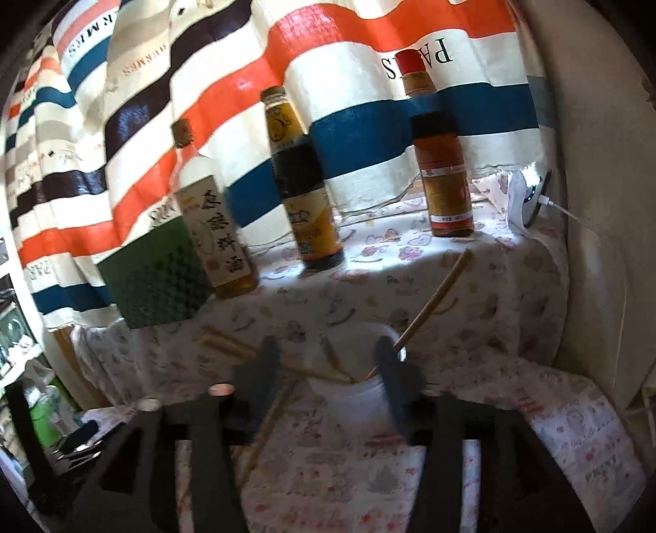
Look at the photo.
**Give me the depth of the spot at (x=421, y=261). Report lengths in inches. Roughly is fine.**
Approximately 11 in.

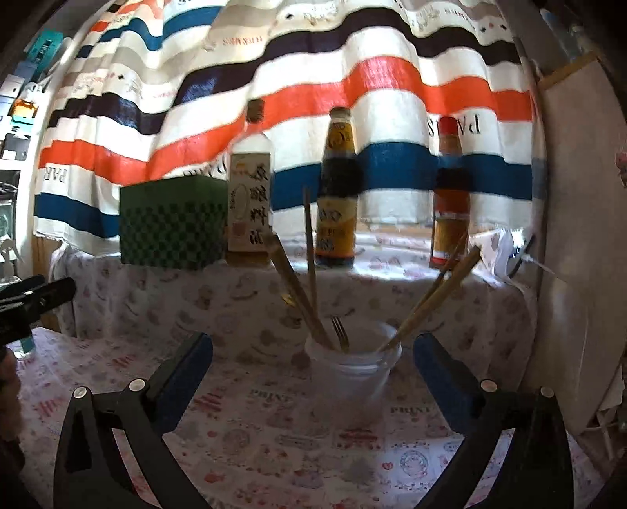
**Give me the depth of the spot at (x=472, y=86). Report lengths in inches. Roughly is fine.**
Approximately 10 in.

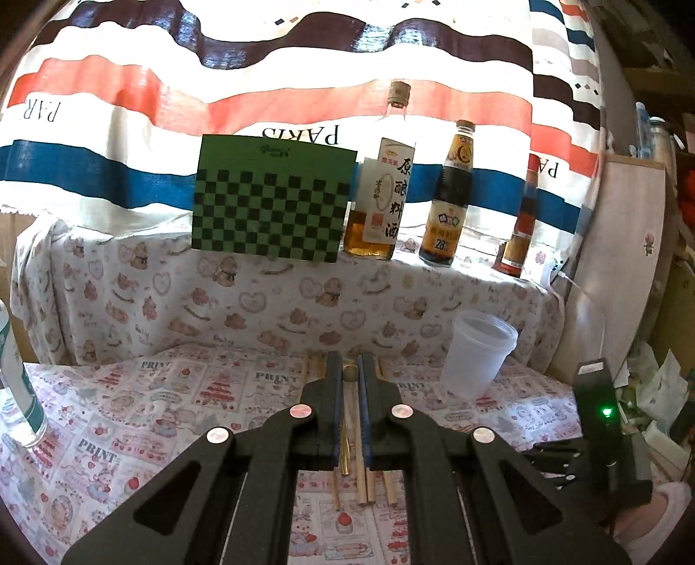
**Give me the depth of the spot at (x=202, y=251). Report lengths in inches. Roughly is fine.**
Approximately 11 in.

